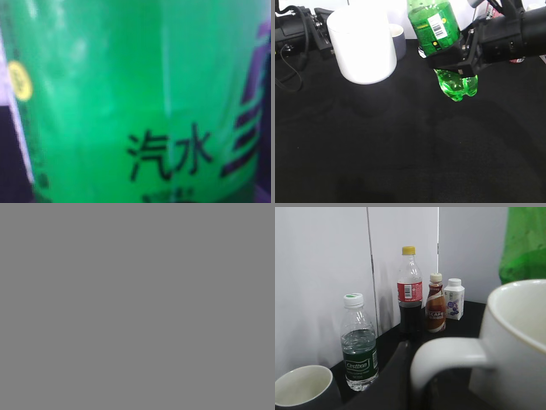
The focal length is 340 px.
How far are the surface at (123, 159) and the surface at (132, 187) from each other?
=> approx. 0.6 cm
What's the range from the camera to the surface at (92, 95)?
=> approx. 5.7 cm
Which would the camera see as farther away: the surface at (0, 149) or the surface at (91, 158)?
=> the surface at (0, 149)
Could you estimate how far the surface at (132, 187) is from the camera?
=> approx. 6.2 cm
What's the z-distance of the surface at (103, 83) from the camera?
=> approx. 5.7 cm
